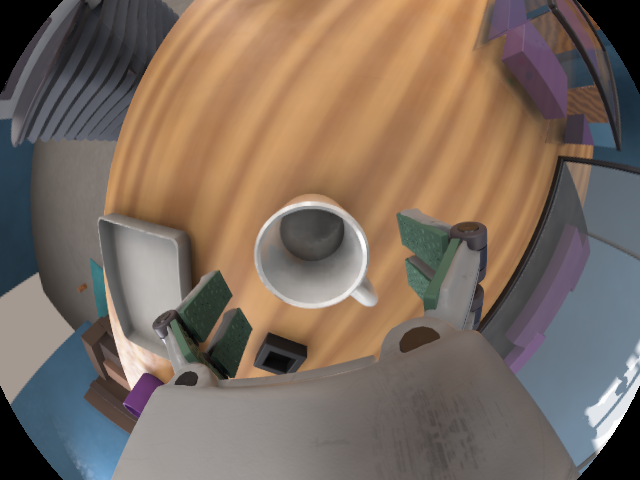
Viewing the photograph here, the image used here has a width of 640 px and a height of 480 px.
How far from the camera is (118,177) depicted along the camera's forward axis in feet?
0.54

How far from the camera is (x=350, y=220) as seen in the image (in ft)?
0.39

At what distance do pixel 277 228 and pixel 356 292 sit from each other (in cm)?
8.2

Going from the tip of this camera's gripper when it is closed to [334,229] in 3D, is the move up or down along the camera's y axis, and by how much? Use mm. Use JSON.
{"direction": "up", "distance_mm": 34}

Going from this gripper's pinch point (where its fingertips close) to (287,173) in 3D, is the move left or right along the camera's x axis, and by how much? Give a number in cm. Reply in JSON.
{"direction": "left", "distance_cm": 2.6}

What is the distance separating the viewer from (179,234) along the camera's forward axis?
17.5 centimetres

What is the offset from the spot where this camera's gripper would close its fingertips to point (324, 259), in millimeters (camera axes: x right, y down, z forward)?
(7, -6, 69)

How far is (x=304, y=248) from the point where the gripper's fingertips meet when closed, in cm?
6.9

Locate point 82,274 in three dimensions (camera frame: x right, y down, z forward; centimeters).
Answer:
(-246.7, 35.8, 116.8)

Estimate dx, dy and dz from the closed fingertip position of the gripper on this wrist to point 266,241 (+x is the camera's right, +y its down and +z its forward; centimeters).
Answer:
(-3.2, -2.3, 0.8)

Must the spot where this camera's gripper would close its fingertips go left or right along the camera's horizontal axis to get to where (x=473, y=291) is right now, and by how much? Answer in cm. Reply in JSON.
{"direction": "right", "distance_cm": 5.0}

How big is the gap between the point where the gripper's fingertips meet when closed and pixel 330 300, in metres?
0.02

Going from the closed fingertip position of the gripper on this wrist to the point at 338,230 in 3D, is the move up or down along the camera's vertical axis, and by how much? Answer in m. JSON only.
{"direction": "up", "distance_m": 0.033}

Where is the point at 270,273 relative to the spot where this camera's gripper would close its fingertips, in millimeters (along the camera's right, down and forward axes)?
(-31, -2, 10)

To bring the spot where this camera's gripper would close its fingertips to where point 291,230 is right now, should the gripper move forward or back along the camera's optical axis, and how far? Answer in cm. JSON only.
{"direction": "forward", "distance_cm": 6.1}

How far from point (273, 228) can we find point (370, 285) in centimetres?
9.2

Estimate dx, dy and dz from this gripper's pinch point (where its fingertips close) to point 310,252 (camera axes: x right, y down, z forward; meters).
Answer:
(-0.006, -0.013, 0.067)

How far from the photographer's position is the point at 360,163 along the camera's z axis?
17.7cm

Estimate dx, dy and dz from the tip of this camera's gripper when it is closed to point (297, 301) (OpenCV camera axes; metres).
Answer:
(-0.012, 0.016, 0.007)

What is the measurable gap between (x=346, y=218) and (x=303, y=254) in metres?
0.09
